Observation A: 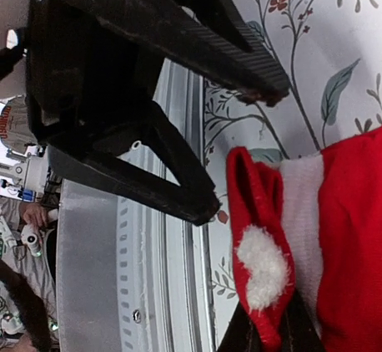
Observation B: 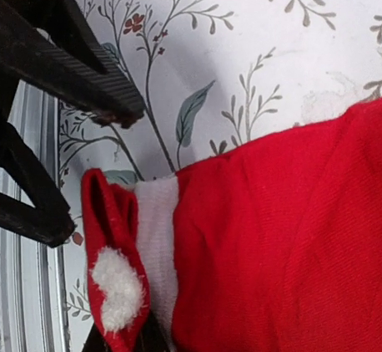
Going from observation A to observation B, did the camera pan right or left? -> Right
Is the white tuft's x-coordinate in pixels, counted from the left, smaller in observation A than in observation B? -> No
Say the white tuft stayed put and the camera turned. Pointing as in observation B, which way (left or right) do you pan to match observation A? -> Left
